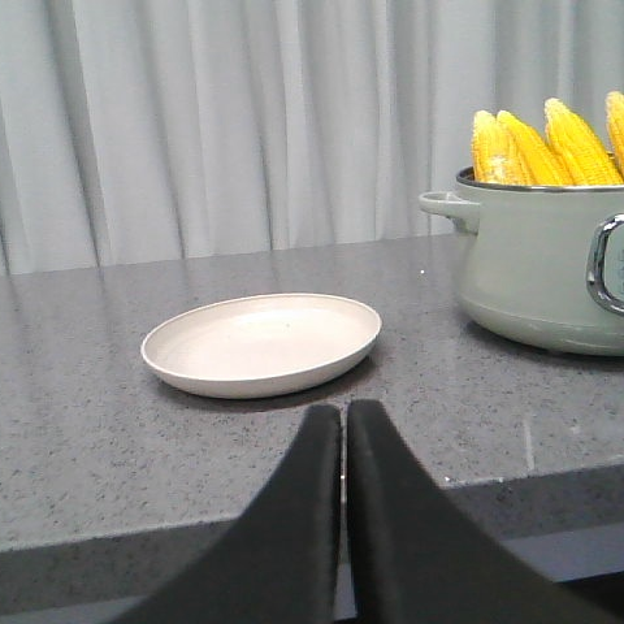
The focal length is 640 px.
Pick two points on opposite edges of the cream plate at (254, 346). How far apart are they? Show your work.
Physical size: about 18.6 cm
Edge pixels: (142, 357), (379, 335)
Size in pixels = sqrt((379 - 142)^2 + (357 - 335)^2) = 238 px
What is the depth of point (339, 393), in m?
0.474
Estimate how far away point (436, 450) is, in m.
0.393
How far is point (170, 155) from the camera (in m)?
0.925
